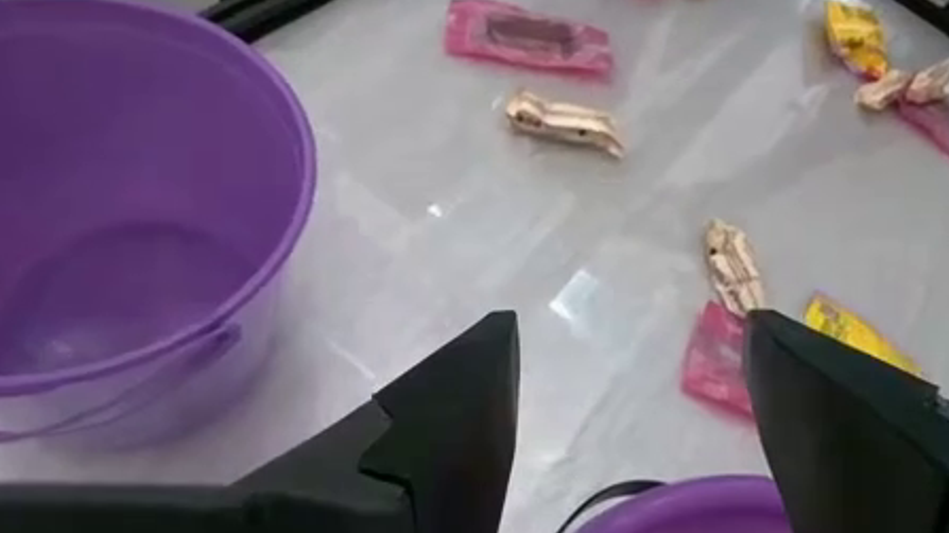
**Question:** Suppose the purple bucket seen at column 100, row 145 moved straight down the image without any sideways drift. Would it end up in the right half of the frame?
**Answer:** no

**Question:** Is the claim 'the yellow packet seen at column 835, row 313 is not on the right side of the photo' correct?
**Answer:** no

**Question:** Which direction in the picture, left or right, would the yellow packet seen at column 835, row 313 travel if it were pushed directly toward the gripper?
**Answer:** left

